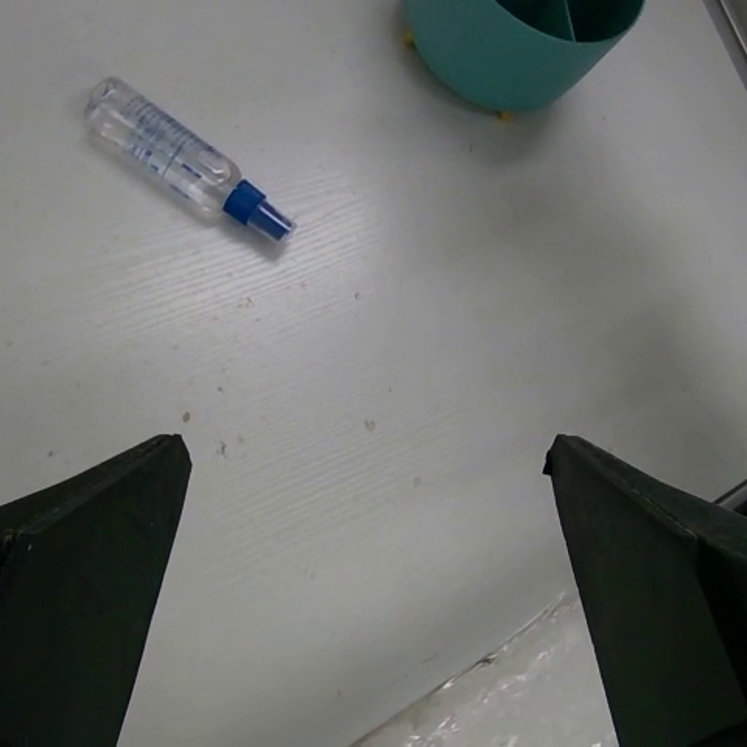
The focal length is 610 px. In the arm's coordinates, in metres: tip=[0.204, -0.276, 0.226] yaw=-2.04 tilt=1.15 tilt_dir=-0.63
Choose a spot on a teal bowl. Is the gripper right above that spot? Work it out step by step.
Teal bowl: at (509, 55)
Where the gripper would land: (259, 495)
Offset right in the image ~ 0.135 m
Offset up in the image ~ 0.271 m
Image right, in the arm's axes = (cos(yaw), sin(yaw)) = (cos(-2.04), sin(-2.04)) = (-0.452, -0.892)
Image up, in the arm's axes = (-sin(yaw), cos(yaw)) = (0.892, -0.452)
Move = offset right * image right + offset up * image up = 0.135 * (-0.452, -0.892) + 0.271 * (0.892, -0.452) = (0.181, -0.243) m
Goal = tip + move = (0.204, -0.276) + (0.181, -0.243) = (0.385, -0.519) m
Length of the move = sqrt(0.181**2 + (-0.243)**2) = 0.303 m
Lined up (within 0.02 m)? 0.303 >= 0.02, so no
